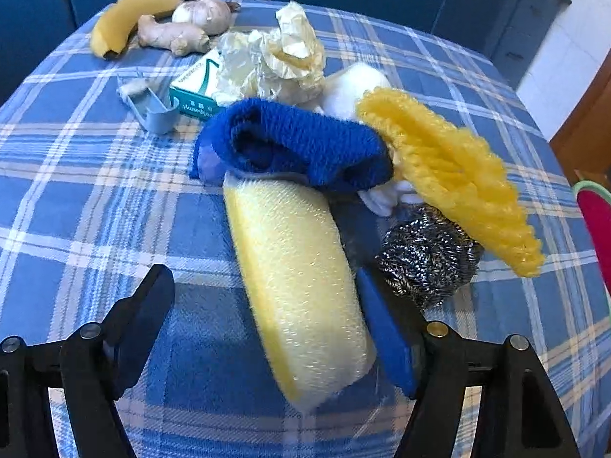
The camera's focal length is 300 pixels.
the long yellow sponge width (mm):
39
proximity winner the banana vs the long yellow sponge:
long yellow sponge
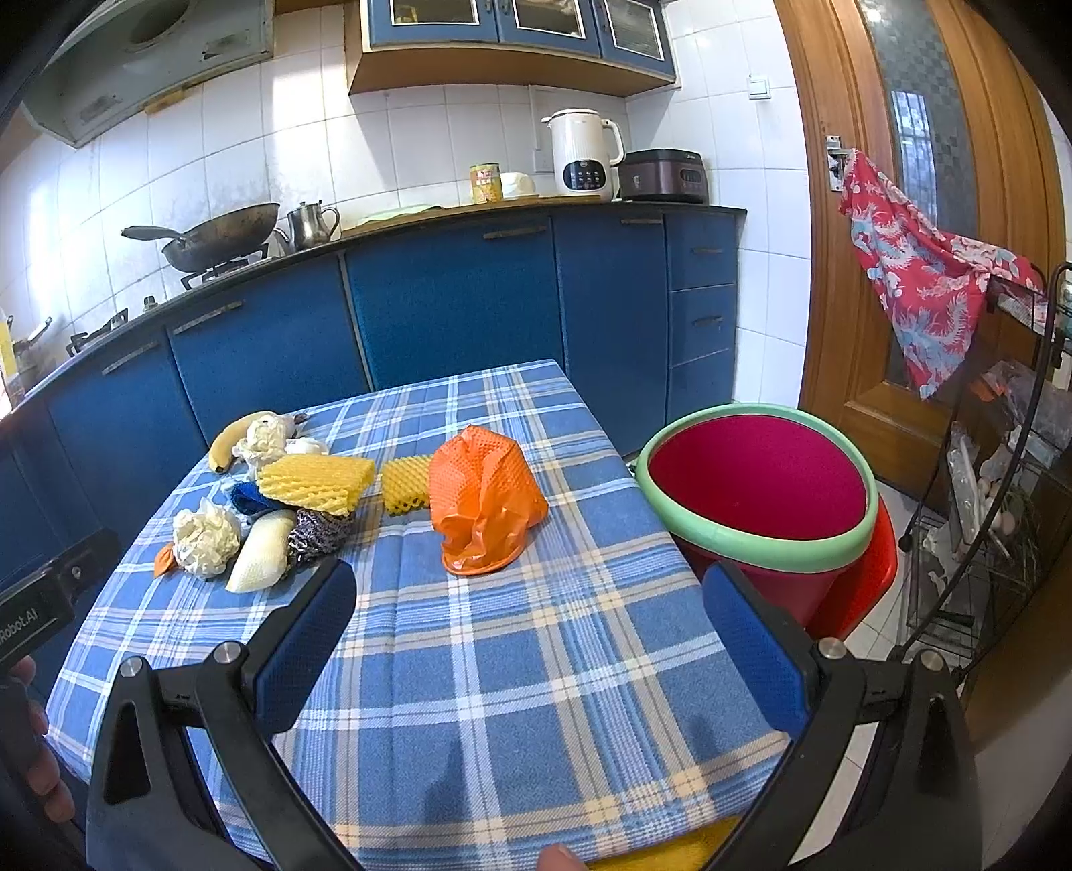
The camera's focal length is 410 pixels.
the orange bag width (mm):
77
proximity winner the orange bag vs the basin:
orange bag
